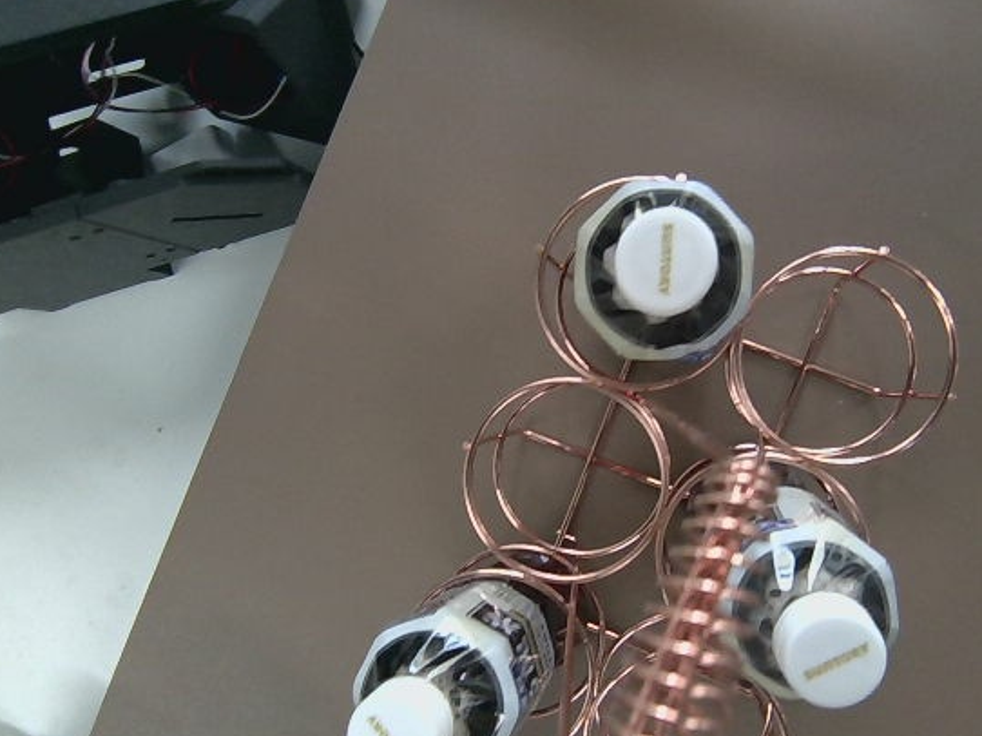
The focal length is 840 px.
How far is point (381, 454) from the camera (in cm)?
48.0
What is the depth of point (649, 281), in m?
0.270
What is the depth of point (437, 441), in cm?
47.5
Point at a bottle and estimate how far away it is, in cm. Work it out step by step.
Position in the image: (818, 611)
Edge pixels: (772, 689), (856, 537)
Span in the image = sqrt((856 - 772)**2 + (689 - 537)**2) = 174 px
Physical span ~ 6.1 cm
Depth = focal length * physical span / span in the image = 840 * 6.1 / 174 = 29.4 cm
